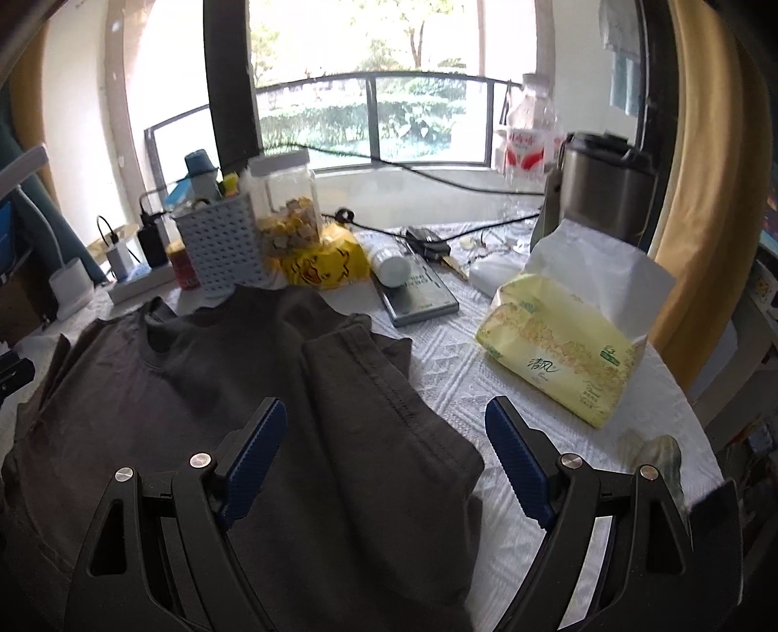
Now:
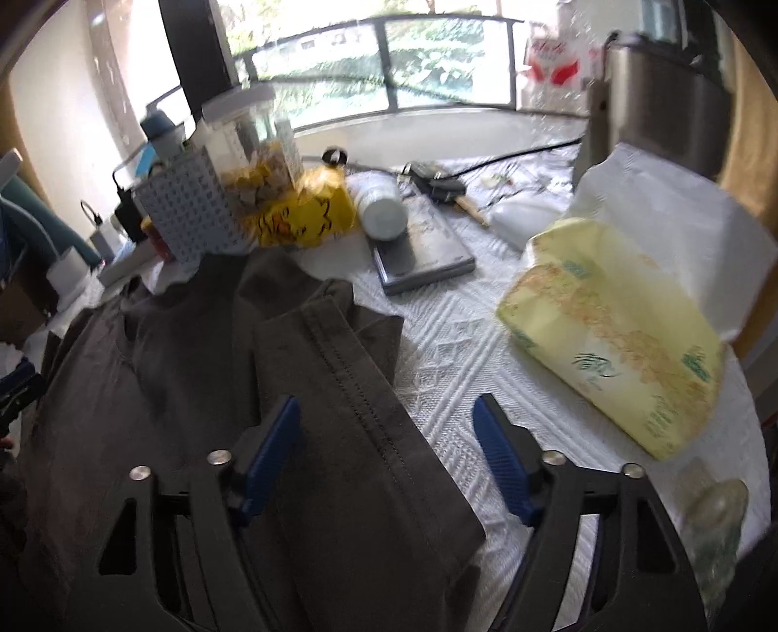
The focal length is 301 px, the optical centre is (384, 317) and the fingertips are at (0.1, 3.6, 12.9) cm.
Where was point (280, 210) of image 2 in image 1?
[309, 257]
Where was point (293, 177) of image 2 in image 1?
[319, 231]
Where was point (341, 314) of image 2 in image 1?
[368, 336]
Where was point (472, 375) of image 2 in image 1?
[460, 378]
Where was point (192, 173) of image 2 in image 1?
[234, 215]
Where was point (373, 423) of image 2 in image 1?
[399, 404]
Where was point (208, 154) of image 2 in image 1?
[250, 201]
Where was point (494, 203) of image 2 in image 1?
[472, 262]
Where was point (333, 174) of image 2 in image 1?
[346, 231]
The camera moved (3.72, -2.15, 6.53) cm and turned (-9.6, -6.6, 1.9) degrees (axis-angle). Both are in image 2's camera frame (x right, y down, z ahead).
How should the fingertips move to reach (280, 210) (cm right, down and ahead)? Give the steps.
In image 1: (309, 257)
Lens distortion: too large to triangulate
Estimated depth ≈ 21.2 cm
Right of the camera ≈ -8.1 cm
Down from the camera ≈ -8.3 cm
Offset = (right, down, depth) − fingertips = (-8.1, -8.3, 21.2) − (0.1, 3.6, 12.9) = (-8.2, -11.9, 8.3) cm
If I closed now, would that point be between the fingertips? no
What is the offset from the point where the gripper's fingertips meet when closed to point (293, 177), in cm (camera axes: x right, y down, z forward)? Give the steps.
In image 1: (319, 231)
Lens distortion: too large to triangulate
Estimated depth ≈ 22.4 cm
Right of the camera ≈ -7.6 cm
Down from the camera ≈ -11.7 cm
Offset = (right, down, depth) − fingertips = (-7.6, -11.7, 22.4) − (0.1, 3.6, 12.9) = (-7.7, -15.3, 9.5) cm
If I closed now, would that point be between the fingertips? no
